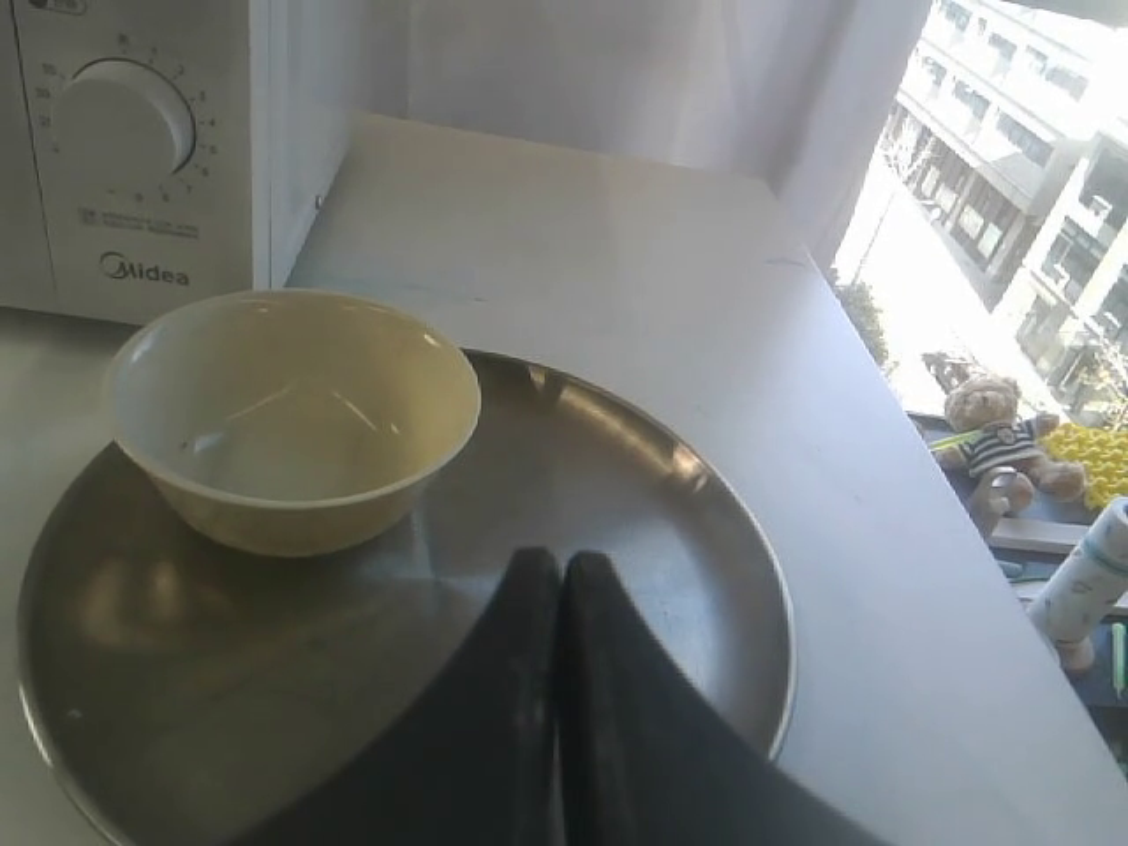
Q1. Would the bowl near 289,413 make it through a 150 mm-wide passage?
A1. yes

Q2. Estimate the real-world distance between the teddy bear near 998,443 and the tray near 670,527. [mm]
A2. about 1360 mm

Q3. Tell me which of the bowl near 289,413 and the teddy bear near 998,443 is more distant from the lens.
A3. the teddy bear

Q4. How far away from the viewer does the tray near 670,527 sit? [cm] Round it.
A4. about 36 cm

